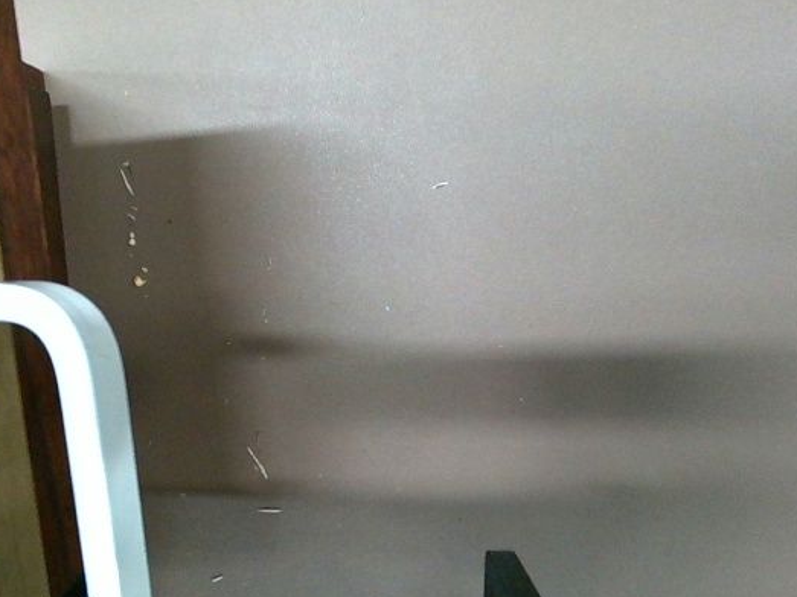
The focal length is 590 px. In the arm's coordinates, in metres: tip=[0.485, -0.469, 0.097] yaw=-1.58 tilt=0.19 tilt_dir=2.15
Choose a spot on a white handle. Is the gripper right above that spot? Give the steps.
White handle: at (75, 331)
Where the gripper would land: (363, 434)
Error right in the picture ~ -0.037 m
Error up in the picture ~ 0.073 m
Picture right, in the arm's axes = (cos(yaw), sin(yaw)) = (cos(-1.58), sin(-1.58)) = (-0.009, -1.000)
Picture up, in the arm's axes = (-sin(yaw), cos(yaw)) = (1.000, -0.009)
Move = error right * picture right + error up * picture up = -0.037 * (-0.009, -1.000) + 0.073 * (1.000, -0.009) = (0.073, 0.036) m
Goal = tip + move = (0.485, -0.469) + (0.073, 0.036) = (0.558, -0.433) m
Length of the move = sqrt(0.073**2 + 0.036**2) = 0.081 m
Lined up (within 0.02 m)? 0.081 >= 0.02, so no
